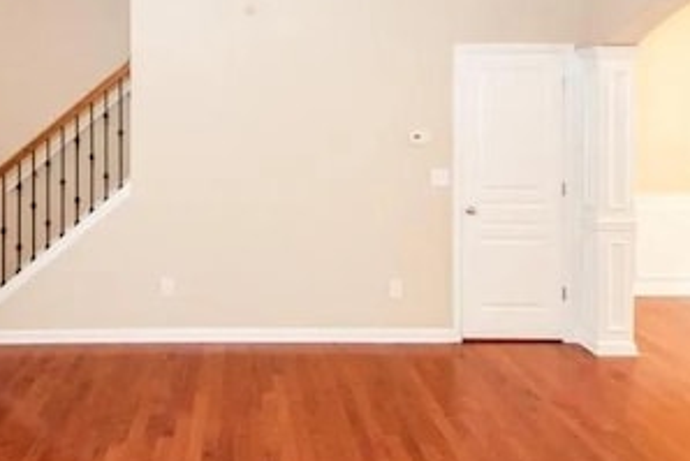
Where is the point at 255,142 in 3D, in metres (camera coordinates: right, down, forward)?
(-0.63, -0.62, 6.14)

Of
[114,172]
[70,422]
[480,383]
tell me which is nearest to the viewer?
[70,422]

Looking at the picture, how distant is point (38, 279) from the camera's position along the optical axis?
239 inches

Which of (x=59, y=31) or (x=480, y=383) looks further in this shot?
(x=59, y=31)

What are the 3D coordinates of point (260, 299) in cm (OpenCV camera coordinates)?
(-61, 49, 626)

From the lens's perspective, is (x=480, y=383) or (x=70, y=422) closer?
(x=70, y=422)

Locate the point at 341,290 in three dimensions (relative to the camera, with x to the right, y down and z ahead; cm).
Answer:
(-4, 43, 631)

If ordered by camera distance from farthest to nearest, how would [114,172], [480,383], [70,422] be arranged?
[114,172] → [480,383] → [70,422]

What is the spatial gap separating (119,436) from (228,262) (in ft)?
6.85

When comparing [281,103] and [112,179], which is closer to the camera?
[281,103]

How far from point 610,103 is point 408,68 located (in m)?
1.35

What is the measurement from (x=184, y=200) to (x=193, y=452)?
2409 millimetres

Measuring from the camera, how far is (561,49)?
6.34 m

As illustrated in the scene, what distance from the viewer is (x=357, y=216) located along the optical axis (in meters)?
6.28

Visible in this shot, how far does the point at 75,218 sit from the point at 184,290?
5.83ft

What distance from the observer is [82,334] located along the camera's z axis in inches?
241

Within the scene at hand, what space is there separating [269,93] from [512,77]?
1.72 meters

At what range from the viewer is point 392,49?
6233mm

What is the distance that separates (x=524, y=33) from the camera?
6309 mm

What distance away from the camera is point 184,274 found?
6177 millimetres

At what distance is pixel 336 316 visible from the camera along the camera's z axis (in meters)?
6.33

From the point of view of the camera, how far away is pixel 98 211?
19.9 ft

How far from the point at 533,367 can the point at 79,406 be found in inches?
113
